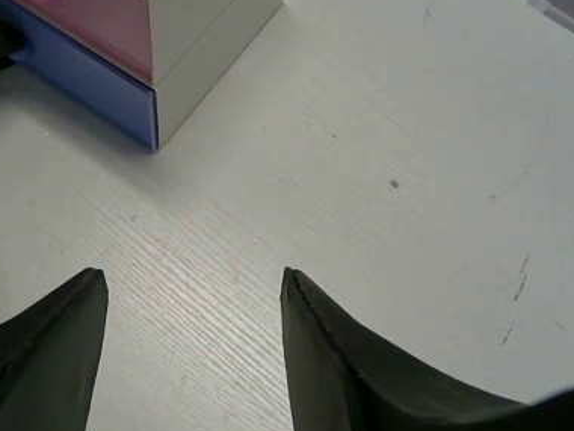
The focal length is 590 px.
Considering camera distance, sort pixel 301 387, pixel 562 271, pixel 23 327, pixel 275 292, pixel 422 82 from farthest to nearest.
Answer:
pixel 422 82 → pixel 562 271 → pixel 275 292 → pixel 301 387 → pixel 23 327

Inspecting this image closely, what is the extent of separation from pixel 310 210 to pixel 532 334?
0.170m

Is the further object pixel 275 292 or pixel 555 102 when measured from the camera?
pixel 555 102

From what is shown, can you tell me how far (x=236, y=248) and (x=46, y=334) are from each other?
1.005 feet

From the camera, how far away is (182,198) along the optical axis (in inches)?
16.06

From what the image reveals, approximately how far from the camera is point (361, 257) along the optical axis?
0.415 m

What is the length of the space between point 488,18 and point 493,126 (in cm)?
10.3

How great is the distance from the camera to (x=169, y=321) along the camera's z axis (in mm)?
376

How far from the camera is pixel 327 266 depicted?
1.339ft

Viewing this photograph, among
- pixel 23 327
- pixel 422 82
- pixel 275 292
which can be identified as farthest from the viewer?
pixel 422 82

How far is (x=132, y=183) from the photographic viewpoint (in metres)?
0.406

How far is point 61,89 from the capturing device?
421 mm

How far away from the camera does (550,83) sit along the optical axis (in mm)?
499

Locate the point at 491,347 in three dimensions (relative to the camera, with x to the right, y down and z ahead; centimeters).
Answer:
(13.4, 8.7, 40.8)

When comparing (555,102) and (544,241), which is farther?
(555,102)

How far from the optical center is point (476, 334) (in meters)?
0.409

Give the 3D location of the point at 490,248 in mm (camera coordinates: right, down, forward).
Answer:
(142, 24, 435)

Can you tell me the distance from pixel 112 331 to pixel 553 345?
293 mm

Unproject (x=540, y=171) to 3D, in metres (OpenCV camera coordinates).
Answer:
(0.188, -0.033, 0.466)

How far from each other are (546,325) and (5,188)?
0.381m

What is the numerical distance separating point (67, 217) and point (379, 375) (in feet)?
1.130

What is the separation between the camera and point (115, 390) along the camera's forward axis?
1.161 ft

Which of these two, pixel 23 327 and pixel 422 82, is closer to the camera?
pixel 23 327
